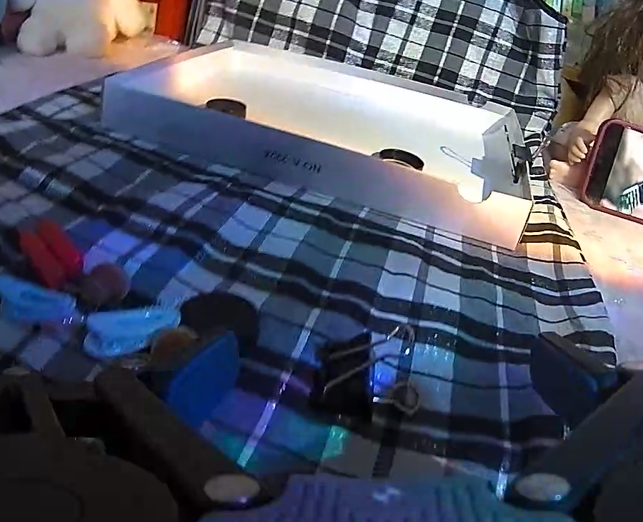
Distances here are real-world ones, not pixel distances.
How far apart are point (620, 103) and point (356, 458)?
440mm

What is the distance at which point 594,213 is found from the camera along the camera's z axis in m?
0.40

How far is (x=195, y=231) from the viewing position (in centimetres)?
26.8

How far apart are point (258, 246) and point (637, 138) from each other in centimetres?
33.0

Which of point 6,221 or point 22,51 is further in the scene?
point 22,51

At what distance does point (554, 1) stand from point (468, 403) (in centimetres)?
53.7

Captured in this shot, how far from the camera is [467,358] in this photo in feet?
0.74

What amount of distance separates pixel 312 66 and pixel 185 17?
8.55 inches

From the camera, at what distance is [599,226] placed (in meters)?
0.37

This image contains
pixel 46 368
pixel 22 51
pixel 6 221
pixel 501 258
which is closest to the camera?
pixel 46 368

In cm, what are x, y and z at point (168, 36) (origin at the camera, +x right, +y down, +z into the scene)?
(-19.9, -27.5, 60.7)

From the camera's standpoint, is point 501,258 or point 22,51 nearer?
point 501,258

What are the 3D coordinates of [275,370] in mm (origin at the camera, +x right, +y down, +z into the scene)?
(-18, 42, 202)

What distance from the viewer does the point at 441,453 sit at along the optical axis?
18.1 cm

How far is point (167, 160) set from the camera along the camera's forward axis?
1.077 feet

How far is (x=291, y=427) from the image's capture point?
0.18m

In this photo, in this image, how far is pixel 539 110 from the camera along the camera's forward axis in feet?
1.61

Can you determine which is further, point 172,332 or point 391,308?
point 391,308

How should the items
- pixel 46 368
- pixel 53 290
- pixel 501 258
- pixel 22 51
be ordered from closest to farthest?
pixel 46 368, pixel 53 290, pixel 501 258, pixel 22 51

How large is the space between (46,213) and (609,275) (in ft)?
1.12

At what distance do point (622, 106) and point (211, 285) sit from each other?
42.3 cm

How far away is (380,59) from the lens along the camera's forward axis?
1.689 feet

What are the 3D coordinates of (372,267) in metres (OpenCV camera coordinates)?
(0.026, 0.003, 0.272)
